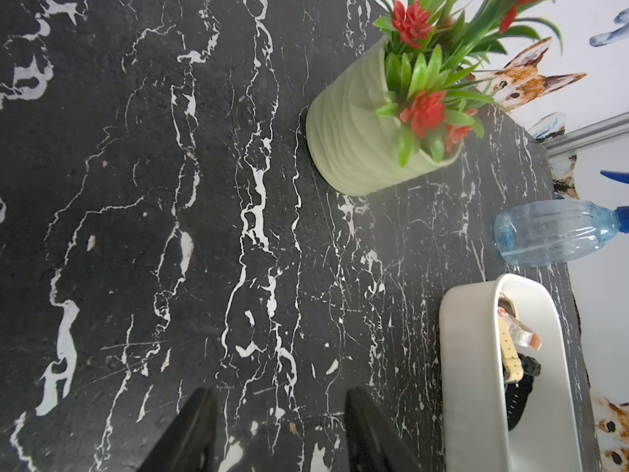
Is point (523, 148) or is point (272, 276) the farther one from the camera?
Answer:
Point (523, 148).
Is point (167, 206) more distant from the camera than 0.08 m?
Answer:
Yes.
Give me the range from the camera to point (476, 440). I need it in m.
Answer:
About 0.294 m.
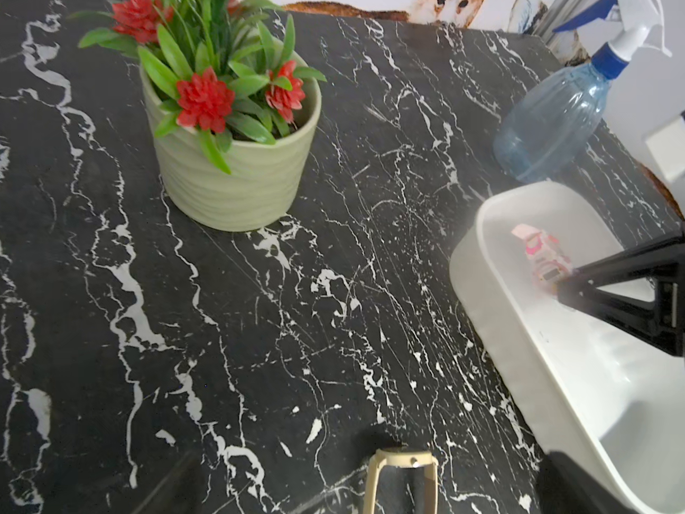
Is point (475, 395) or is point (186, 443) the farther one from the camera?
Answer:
Point (475, 395).
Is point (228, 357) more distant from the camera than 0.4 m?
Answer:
No.
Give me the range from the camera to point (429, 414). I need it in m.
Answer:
About 0.255 m.
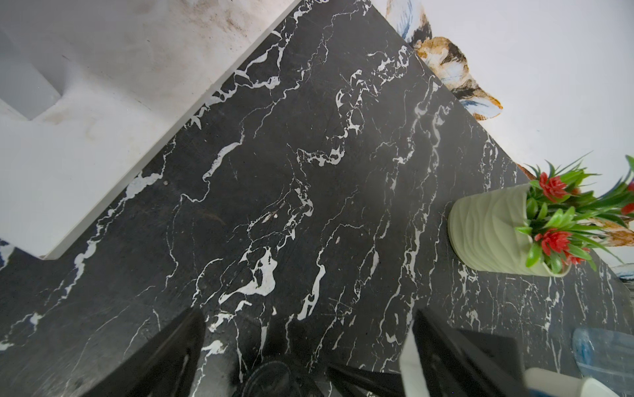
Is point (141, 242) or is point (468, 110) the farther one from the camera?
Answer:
Point (468, 110).
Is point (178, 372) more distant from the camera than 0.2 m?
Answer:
No.
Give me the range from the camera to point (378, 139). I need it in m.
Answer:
About 0.300 m.
